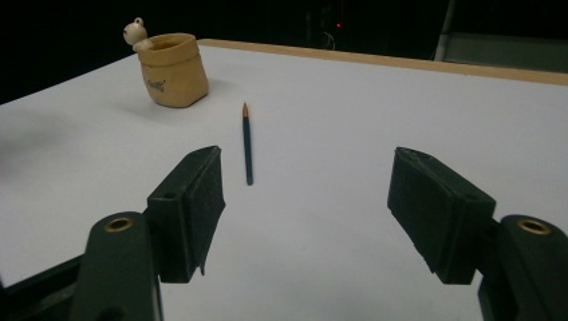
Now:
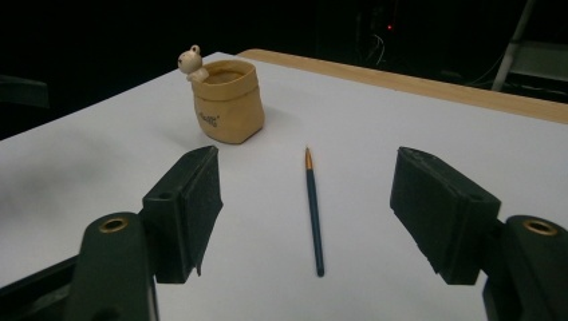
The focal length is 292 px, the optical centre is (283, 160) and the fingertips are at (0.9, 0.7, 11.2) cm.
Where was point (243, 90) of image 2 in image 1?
[185, 56]
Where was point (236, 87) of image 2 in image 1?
[178, 53]
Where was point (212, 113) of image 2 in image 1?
[158, 78]
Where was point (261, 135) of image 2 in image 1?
[207, 100]
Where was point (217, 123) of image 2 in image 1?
[164, 88]
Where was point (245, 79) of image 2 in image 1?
[186, 46]
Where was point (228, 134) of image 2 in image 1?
[174, 97]
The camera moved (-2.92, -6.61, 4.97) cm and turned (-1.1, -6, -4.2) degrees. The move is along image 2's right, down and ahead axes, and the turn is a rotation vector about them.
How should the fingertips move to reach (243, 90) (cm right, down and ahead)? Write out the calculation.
Match in image 1: (185, 56)
Lens distortion: small
Corrected for the turn = (185, 56) rotated by (1.1, 6, 4.2) degrees = (225, 47)
Shift in y = 47 - 90 = -43 px
Pixels from centre = 47 - 160 = -113 px
Depth = (focal length * move down - pixels from centre * move ahead) / shift = (292 * (-6.61) - (-113) * 4.97) / (-43) = (-1930.12 - (-561.61)) / (-43) = -1368.51 / (-43) = 31.8 cm
Right of the camera = (x - centre x) * depth / focal length = (243 - 283) * 31.8 / 292 = -4.4 cm
Down from the camera = (y - centre y) * depth / focal length = (90 - 160) * 31.8 / 292 = -7.6 cm
Offset = (right, down, depth) - fingertips = (-4.4, -7.6, 31.8) - (0.9, 0.7, 11.2) = (-5.3, -8.3, 20.6) cm
If I closed now, would that point be between the fingertips? no
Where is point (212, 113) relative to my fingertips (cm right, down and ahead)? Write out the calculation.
Match in image 1: (158, 78)
Lens distortion: small
Corrected for the turn = (158, 78) rotated by (1.1, 6, 4.2) degrees = (198, 67)
Shift in y = 67 - 113 = -46 px
Pixels from centre = 67 - 160 = -93 px
Depth = (focal length * move down - pixels from centre * move ahead) / shift = (292 * (-6.61) - (-93) * 4.97) / (-46) = (-1930.12 - (-462.21)) / (-46) = -1467.91 / (-46) = 31.9 cm
Right of the camera = (x - centre x) * depth / focal length = (212 - 283) * 31.9 / 292 = -7.8 cm
Down from the camera = (y - centre y) * depth / focal length = (113 - 160) * 31.9 / 292 = -5.1 cm
Offset = (right, down, depth) - fingertips = (-7.8, -5.1, 31.9) - (0.9, 0.7, 11.2) = (-8.7, -5.8, 20.7) cm
If I closed now, would that point be between the fingertips? no
